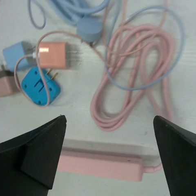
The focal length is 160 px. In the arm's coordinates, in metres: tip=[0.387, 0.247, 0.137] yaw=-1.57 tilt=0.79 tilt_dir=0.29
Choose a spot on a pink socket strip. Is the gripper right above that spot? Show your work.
Pink socket strip: pixel (99, 163)
Spot straight below the gripper: (129, 103)
Offset right in the image ~ -0.041 m
Offset up in the image ~ -0.094 m
Image right, in the arm's axes = (cos(yaw), sin(yaw)) = (cos(-1.57), sin(-1.57)) = (0.001, -1.000)
Image up, in the arm's axes = (-sin(yaw), cos(yaw)) = (1.000, 0.001)
Move = offset right * image right + offset up * image up = -0.041 * (0.001, -1.000) + (-0.094) * (1.000, 0.001) = (-0.094, 0.041) m
Goal = tip + move = (0.387, 0.247) + (-0.094, 0.041) = (0.293, 0.288) m
Distance to move = sqrt((-0.094)**2 + 0.041**2) = 0.103 m
Lined up (within 0.02 m)? 0.103 >= 0.02, so no
